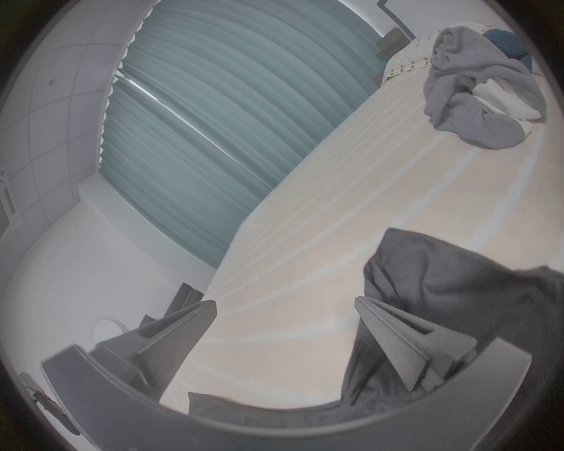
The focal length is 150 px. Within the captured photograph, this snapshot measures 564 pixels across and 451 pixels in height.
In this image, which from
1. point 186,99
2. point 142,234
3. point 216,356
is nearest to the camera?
point 216,356

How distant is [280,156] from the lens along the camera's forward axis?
1.248 metres

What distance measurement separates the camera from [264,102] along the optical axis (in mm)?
1017

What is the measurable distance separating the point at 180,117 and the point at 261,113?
0.785 m

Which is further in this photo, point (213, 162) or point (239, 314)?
point (213, 162)

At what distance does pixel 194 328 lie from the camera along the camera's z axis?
0.208 feet

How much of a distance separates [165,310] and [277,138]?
94.07 inches

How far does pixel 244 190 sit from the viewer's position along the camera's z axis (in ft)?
4.839

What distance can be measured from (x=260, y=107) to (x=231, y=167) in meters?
0.599

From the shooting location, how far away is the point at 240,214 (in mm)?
1648

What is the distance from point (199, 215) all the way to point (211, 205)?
0.807ft

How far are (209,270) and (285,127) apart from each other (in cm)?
224.5

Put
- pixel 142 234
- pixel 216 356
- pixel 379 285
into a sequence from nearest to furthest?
pixel 379 285, pixel 216 356, pixel 142 234

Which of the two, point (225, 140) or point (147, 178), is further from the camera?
point (147, 178)

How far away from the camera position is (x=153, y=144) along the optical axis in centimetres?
120.3

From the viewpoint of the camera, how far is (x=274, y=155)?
124.8 centimetres

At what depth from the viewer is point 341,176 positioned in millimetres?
354

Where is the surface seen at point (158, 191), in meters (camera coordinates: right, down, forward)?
(-1.520, -0.419, 1.538)

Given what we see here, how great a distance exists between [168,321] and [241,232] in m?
1.017

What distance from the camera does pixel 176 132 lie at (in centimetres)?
115.8

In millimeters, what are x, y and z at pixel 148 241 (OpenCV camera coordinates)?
(-1907, 232, 1741)

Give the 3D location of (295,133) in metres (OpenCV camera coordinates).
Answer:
(0.115, -0.757, 1.130)

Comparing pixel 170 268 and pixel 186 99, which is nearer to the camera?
pixel 186 99
